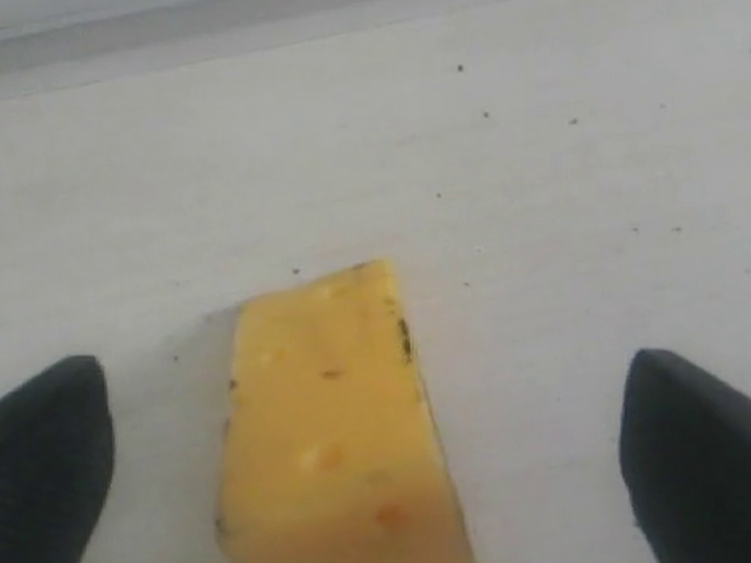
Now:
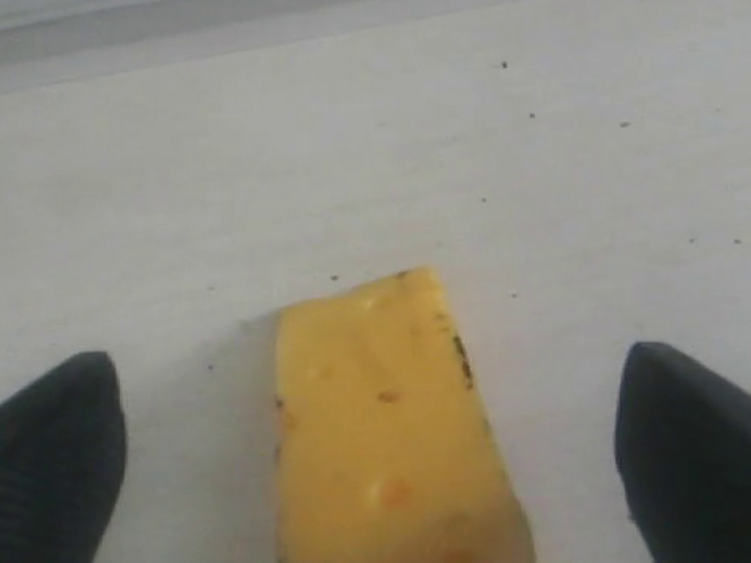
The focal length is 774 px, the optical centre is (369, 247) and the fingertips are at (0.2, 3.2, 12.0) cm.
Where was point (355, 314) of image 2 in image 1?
[311, 303]
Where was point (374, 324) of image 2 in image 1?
[327, 310]
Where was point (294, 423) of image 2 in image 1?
[244, 401]
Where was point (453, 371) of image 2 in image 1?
[395, 349]
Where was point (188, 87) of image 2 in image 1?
[160, 96]
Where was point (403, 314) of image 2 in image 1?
[355, 301]
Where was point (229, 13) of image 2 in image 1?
[197, 25]
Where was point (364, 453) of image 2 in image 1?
[305, 424]
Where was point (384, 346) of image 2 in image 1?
[334, 329]
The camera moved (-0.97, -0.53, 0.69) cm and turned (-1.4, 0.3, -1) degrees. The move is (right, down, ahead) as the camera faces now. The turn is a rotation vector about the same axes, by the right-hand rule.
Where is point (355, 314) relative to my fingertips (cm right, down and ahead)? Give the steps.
Match in image 1: (311, 303)
Lens distortion: small
Without the rotation = (311, 303) rotated by (1.4, -0.3, 1) degrees = (306, 283)
Parallax in x = 306 - 355 = -49 px
Pixels from centre = 306 - 369 = -63 px
Depth = (focal length * move right - pixels from centre * move ahead) / parallax = (774 * (-0.97) - (-63) * 0.69) / (-49) = (-750.78 - (-43.47)) / (-49) = -707.31 / (-49) = 14.4 cm
Right of the camera = (x - centre x) * depth / focal length = (355 - 369) * 14.4 / 774 = -0.3 cm
Down from the camera = (y - centre y) * depth / focal length = (314 - 247) * 14.4 / 774 = 1.2 cm
Offset = (right, down, depth) - fingertips = (-0.3, 1.2, 14.4) - (0.2, 3.2, 12.0) = (-0.5, -2.0, 2.4) cm
Would closing now pinch that exact spot? no
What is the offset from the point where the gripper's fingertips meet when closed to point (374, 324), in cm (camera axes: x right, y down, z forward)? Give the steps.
Match in image 1: (327, 310)
Lens distortion: small
Without the rotation = (327, 310) rotated by (1.4, -0.3, 1) degrees = (322, 290)
Parallax in x = 322 - 374 = -52 px
Pixels from centre = 322 - 369 = -47 px
Depth = (focal length * move right - pixels from centre * move ahead) / parallax = (774 * (-0.97) - (-47) * 0.69) / (-52) = (-750.78 - (-32.43)) / (-52) = -718.35 / (-52) = 13.8 cm
Right of the camera = (x - centre x) * depth / focal length = (374 - 369) * 13.8 / 774 = 0.1 cm
Down from the camera = (y - centre y) * depth / focal length = (324 - 247) * 13.8 / 774 = 1.4 cm
Offset = (right, down, depth) - fingertips = (0.1, 1.4, 13.8) - (0.2, 3.2, 12.0) = (-0.1, -1.8, 1.8) cm
Would closing now pinch that exact spot? no
